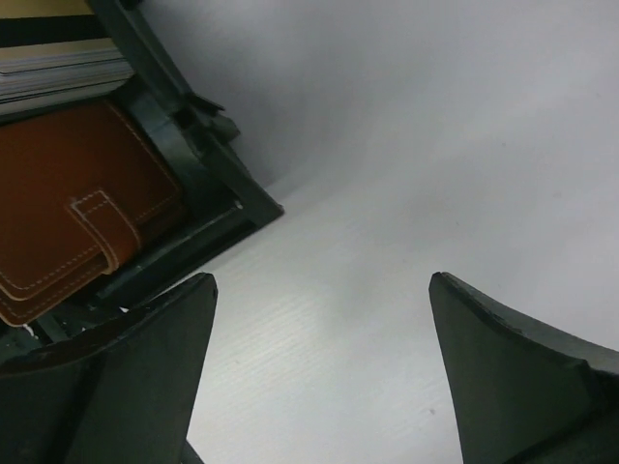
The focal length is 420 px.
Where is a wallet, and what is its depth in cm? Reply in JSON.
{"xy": [49, 192], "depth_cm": 19.0}
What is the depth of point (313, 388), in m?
0.27
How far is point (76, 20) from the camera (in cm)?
19.4
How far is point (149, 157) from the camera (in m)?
0.24
